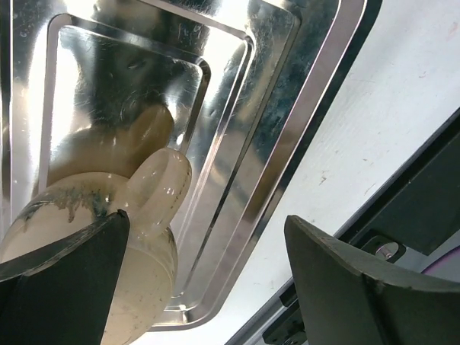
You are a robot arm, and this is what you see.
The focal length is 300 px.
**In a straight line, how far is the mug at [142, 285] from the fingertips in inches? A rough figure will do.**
Close to 2 inches.

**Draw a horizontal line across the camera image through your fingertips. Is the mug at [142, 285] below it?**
Yes.

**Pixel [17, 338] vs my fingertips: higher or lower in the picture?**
Pixel [17, 338] is lower in the picture.

